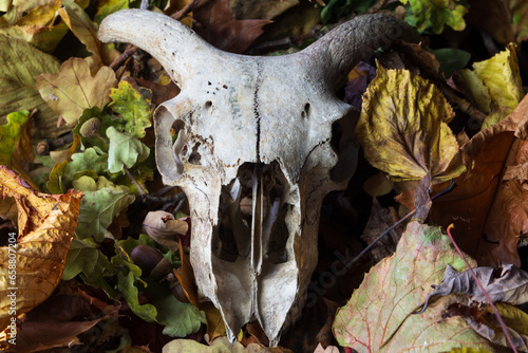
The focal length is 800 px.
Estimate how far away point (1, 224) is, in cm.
62.9
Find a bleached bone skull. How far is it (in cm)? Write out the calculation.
Position in the image: (255, 155)
Endpoints: (251, 57), (270, 342)
Span in pixels = √((270 − 251)² + (342 − 57)²) = 286 px
Physical span ≈ 20.3 cm
Distance = focal length × physical span / span in pixels = 800 × 20.3 / 286 = 56.8 cm
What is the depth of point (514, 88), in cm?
63.0
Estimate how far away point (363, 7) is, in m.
0.703
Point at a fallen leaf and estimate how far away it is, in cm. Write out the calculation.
Position in the image: (408, 128)
Endpoints: (377, 69), (441, 180)
Span in pixels = √((441 − 377)² + (180 − 69)²) = 128 px
Physical span ≈ 9.7 cm
Distance = focal length × physical span / span in pixels = 800 × 9.7 / 128 = 60.6 cm
